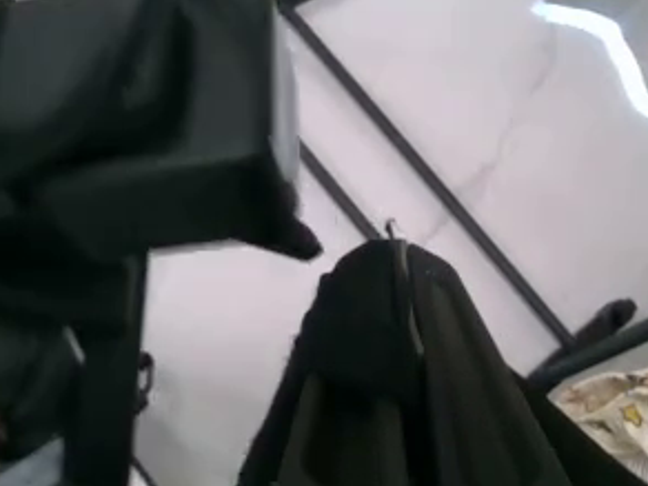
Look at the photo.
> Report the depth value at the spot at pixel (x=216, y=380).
0.918 m from the camera.
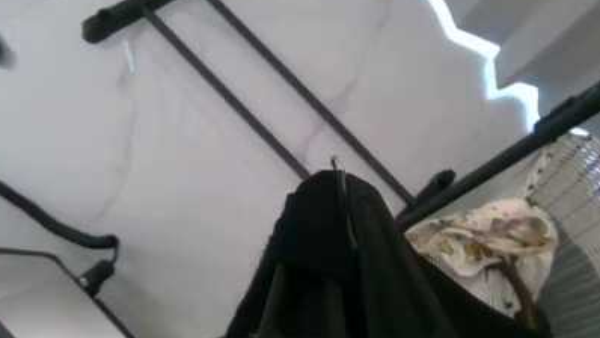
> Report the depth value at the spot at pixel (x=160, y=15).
1.071 m from the camera.
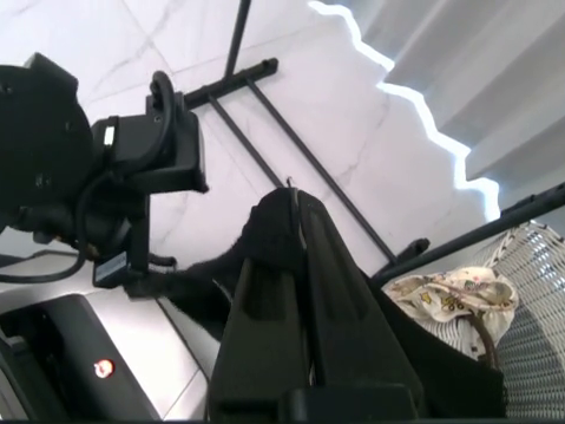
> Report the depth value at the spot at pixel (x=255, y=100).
1.166 m from the camera.
